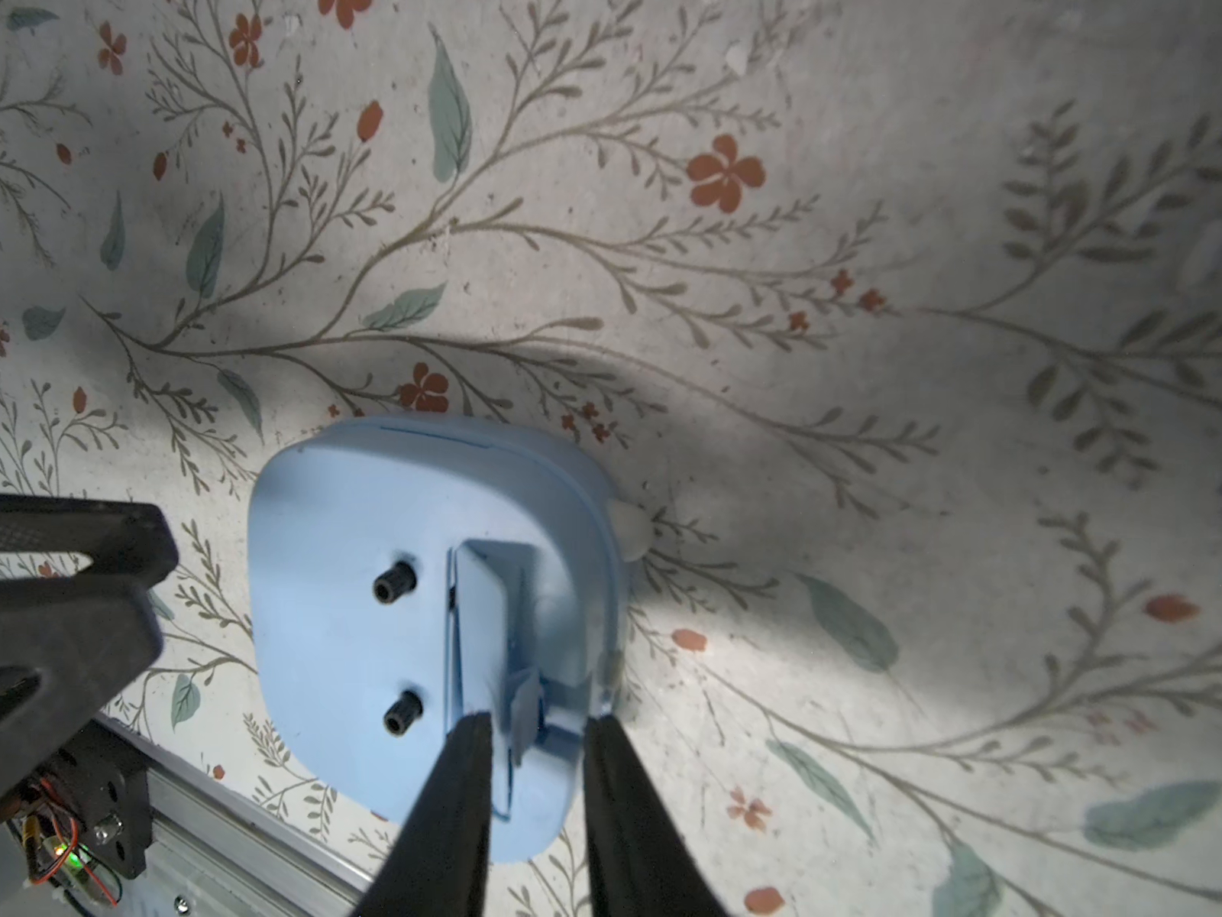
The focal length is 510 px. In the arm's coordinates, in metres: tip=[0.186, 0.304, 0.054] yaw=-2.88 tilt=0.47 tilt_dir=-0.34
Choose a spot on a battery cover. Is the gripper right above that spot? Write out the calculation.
Battery cover: at (483, 627)
Where the gripper would land: (565, 705)
Gap right in the picture ≈ -0.017 m
Gap up in the picture ≈ 0.015 m
Picture right, in the arm's axes = (cos(yaw), sin(yaw)) = (cos(-2.88), sin(-2.88)) = (-0.966, -0.259)
Picture up, in the arm's axes = (-sin(yaw), cos(yaw)) = (0.259, -0.966)
Move = gap right × picture right + gap up × picture up = -0.017 × (-0.966, -0.259) + 0.015 × (0.259, -0.966) = (0.020, -0.010) m
Goal = tip + move = (0.186, 0.304) + (0.020, -0.010) = (0.206, 0.294) m
Distance to move = √(0.020² + (-0.010)²) = 0.022 m
Lined up (within 0.02 m)? 0.022 ≥ 0.02, so no
